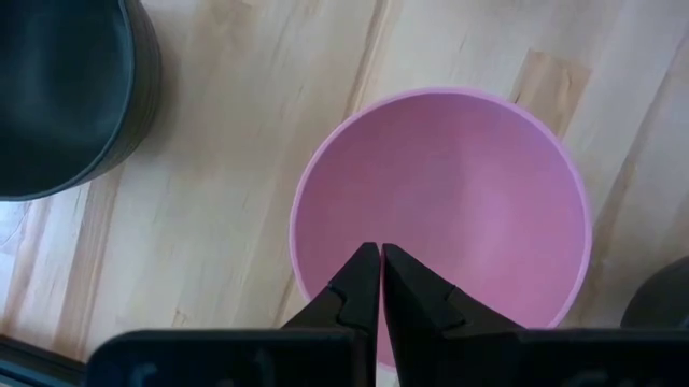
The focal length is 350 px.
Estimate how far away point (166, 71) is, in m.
0.242
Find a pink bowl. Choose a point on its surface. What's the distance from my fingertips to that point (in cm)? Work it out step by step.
Where the fingertips would meet: at (379, 258), depth ~ 11.0 cm
Pink bowl: at (452, 204), depth ~ 24.2 cm
Forward = object depth - fingertip depth = 24.2 - 11.0 = 13.2 cm
Right of the fingertips ~ 6.3 cm
Down from the fingertips ~ -1.4 cm
Distance = sqrt(forward**2 + right**2 + down**2) = sqrt(13.2**2 + 6.3**2 + (-1.4)**2) = 14.7 cm
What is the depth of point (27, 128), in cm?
22.4
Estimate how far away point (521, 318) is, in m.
0.194
